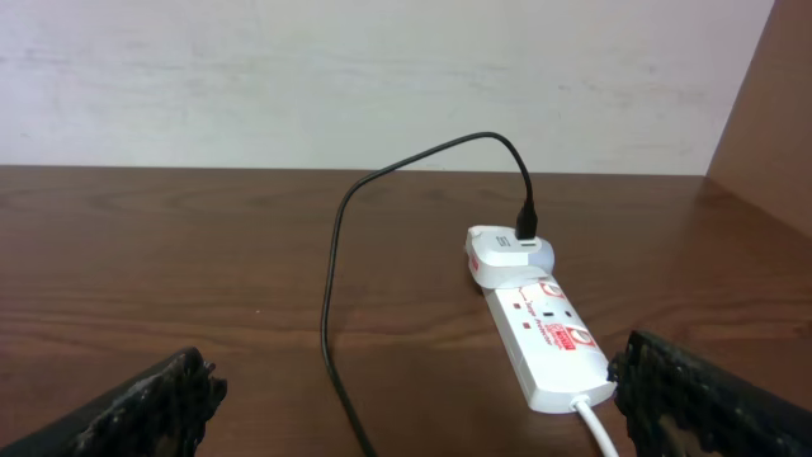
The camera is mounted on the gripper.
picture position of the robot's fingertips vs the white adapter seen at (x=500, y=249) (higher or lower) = lower
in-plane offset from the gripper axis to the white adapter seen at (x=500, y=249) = right 8 cm / down 9 cm
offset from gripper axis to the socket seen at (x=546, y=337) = right 10 cm / down 13 cm
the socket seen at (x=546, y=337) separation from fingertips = 24 cm
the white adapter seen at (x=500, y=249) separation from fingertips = 26 cm
